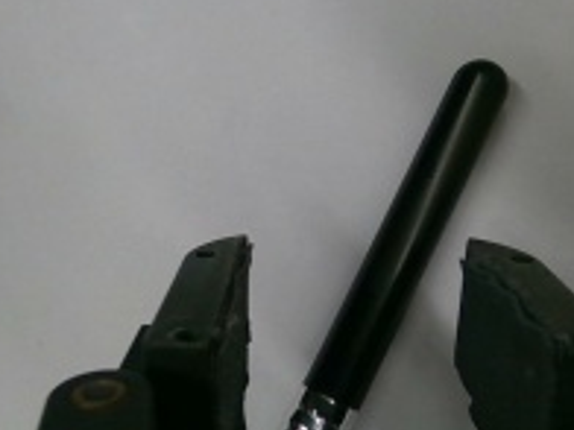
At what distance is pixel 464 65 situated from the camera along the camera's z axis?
136 mm

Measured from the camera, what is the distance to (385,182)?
13.8 cm

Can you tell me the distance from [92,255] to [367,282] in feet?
0.21

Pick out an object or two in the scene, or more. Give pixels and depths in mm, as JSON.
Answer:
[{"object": "brush", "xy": [399, 241], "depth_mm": 127}]

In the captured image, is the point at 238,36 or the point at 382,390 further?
the point at 238,36

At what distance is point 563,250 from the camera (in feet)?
0.42

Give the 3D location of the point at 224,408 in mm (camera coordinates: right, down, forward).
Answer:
(-7, 23, 74)

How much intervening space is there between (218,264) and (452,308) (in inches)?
2.31

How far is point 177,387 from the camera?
7.0 centimetres

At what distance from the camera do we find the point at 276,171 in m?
0.14

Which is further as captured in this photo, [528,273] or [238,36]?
[238,36]

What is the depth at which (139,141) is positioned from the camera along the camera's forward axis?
0.15 meters

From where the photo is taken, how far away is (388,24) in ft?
0.49

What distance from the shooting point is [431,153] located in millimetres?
130

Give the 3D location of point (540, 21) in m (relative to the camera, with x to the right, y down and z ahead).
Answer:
(0.056, -0.042, 0.141)

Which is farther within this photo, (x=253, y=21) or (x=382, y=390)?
(x=253, y=21)

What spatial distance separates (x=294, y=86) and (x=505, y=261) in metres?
0.08

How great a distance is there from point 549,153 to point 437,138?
2.4 cm
